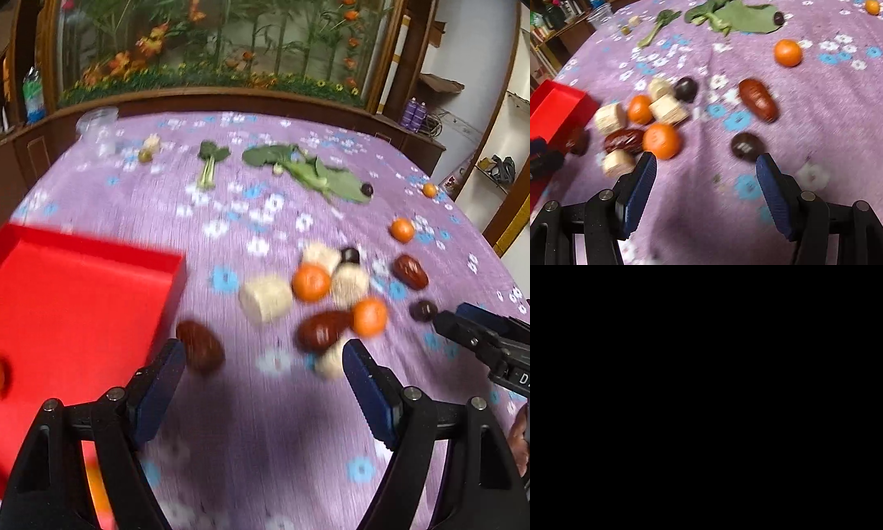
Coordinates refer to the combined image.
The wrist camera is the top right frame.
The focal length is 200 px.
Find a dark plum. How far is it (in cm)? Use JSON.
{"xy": [744, 146], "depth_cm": 15.0}
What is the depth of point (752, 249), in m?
0.110
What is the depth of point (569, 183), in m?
0.193
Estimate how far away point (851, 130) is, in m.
0.144
